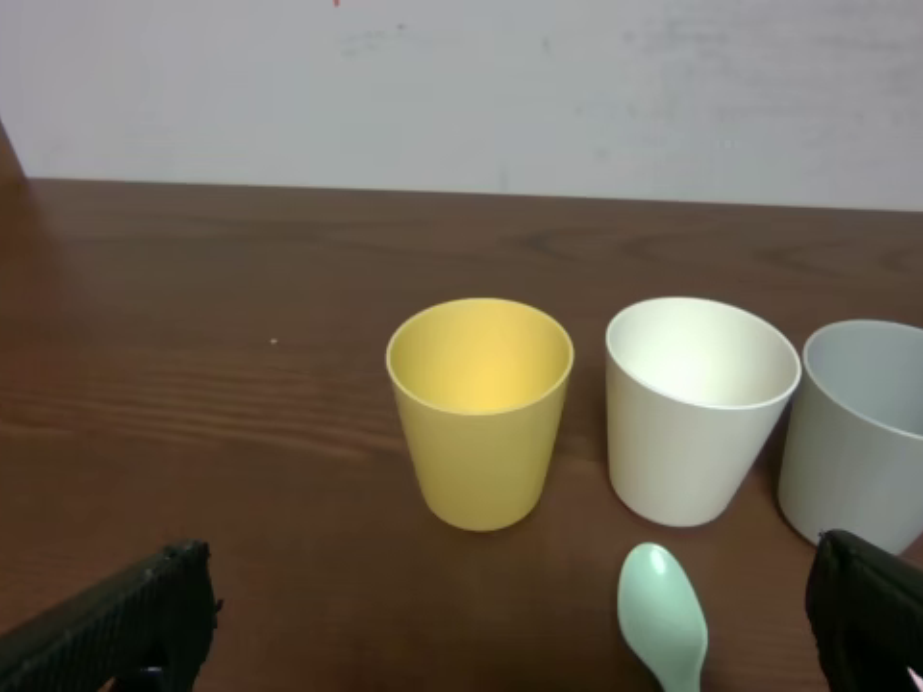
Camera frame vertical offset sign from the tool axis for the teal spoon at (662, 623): Down
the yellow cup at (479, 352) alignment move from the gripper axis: 0.8 cm to the left / 5.9 cm down
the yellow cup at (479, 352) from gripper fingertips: 20.1 cm
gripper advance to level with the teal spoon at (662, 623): 9.5 cm
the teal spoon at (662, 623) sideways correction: 6.3 cm to the right
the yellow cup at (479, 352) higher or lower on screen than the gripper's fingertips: Higher
